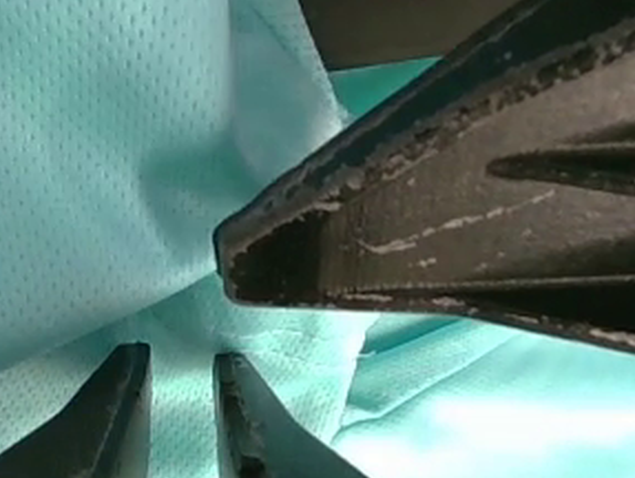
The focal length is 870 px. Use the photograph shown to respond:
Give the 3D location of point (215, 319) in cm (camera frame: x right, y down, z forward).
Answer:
(-1.7, 1.3, 13.8)

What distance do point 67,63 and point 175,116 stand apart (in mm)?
16

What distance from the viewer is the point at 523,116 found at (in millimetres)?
89

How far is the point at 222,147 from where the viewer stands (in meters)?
0.12

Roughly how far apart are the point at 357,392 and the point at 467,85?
102 mm

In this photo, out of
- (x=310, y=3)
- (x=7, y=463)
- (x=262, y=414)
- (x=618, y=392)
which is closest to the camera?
(x=7, y=463)

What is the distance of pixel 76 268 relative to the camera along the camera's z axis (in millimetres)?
113

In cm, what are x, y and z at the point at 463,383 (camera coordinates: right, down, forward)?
(3.3, 3.3, 20.4)

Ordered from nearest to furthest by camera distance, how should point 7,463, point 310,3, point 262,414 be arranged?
point 7,463 < point 262,414 < point 310,3

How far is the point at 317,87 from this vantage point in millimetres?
134

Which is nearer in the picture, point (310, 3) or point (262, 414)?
point (262, 414)

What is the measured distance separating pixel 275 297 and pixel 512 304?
0.03m

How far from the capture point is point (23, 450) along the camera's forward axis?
3.68 inches

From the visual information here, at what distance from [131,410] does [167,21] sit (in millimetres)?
53

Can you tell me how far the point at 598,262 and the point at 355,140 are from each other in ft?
0.11

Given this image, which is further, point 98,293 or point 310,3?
point 310,3

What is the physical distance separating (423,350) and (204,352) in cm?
6.5

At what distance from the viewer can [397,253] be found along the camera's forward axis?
0.340 feet

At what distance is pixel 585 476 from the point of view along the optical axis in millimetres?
258

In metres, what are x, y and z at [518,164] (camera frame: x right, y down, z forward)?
(0.021, -0.008, 0.094)

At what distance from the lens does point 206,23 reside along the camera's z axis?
4.61 inches

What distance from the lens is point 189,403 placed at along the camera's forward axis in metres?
0.14

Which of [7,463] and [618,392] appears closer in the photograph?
[7,463]
